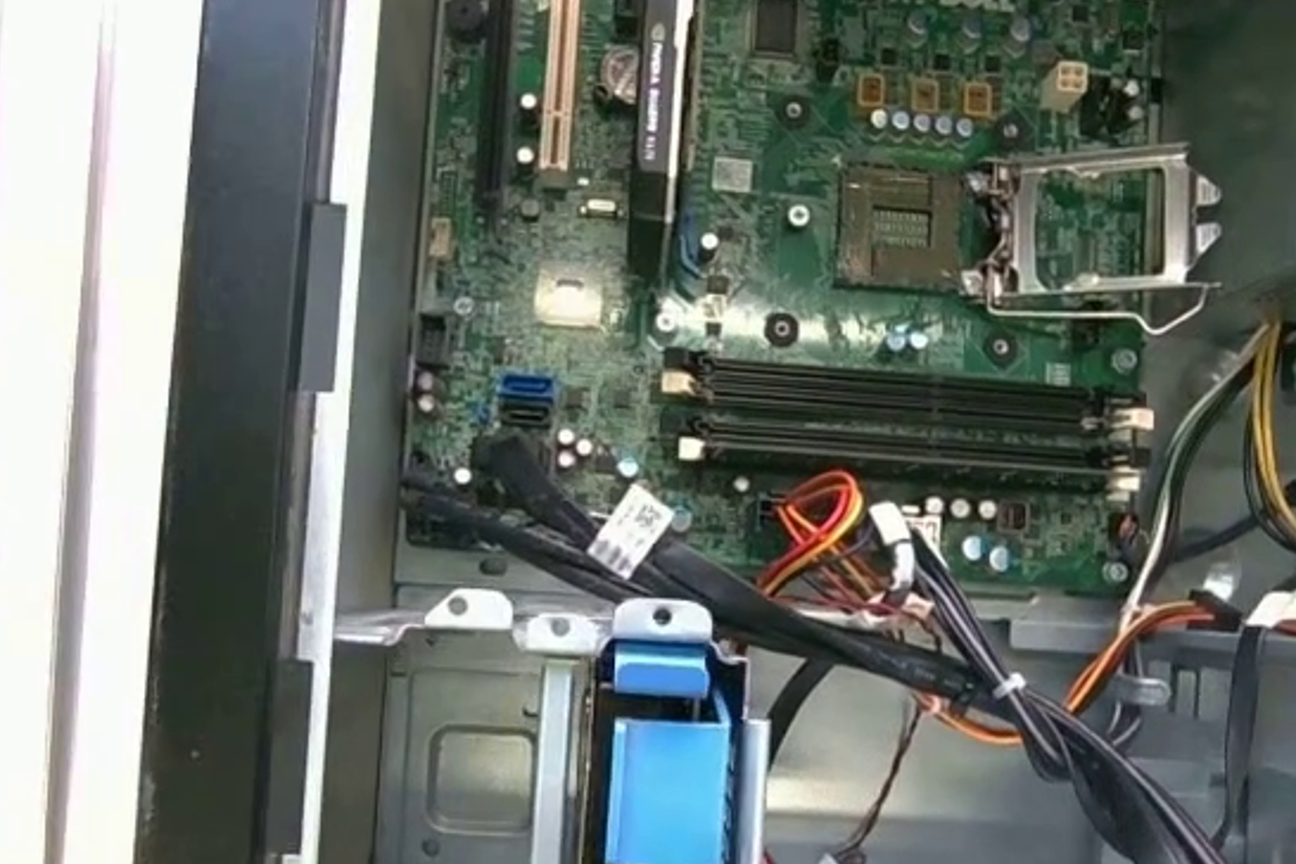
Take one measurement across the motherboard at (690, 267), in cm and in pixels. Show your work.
Real span ≈ 22.1 cm
Endpoints: (423, 257), (1103, 284)
Apparent span = √((1103 − 423)² + (284 − 257)²) = 681 px
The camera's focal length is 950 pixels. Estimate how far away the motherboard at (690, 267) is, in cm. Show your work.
Distance from the camera = focal length × real span ÷ apparent span = 950 × 22.1 ÷ 681 = 30.8 cm
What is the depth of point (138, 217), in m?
0.32
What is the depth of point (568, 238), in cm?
31.0
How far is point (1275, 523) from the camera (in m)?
0.29
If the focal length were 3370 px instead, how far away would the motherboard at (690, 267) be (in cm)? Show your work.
Distance from the camera = focal length × real span ÷ apparent span = 3370 × 22.1 ÷ 681 = 109.4 cm
